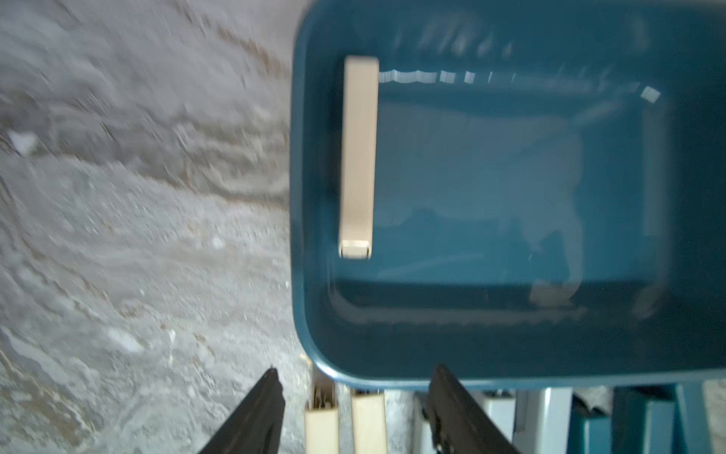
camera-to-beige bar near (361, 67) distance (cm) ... 19
